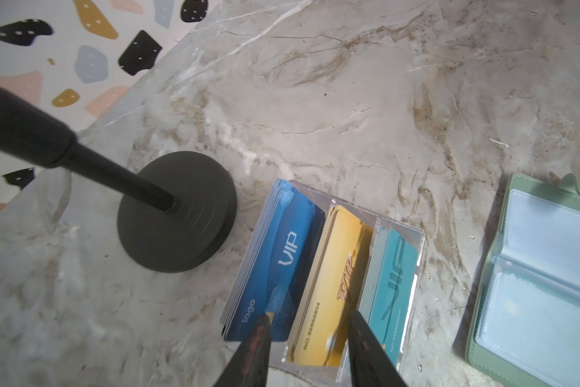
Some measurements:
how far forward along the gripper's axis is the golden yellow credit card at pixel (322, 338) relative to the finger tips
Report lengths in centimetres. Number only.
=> 2.4
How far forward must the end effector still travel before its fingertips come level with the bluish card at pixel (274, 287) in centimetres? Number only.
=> 3.9
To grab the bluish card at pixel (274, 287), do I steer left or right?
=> left
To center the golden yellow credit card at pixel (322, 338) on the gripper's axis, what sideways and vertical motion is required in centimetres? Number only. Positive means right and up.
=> (+1.0, -4.3)
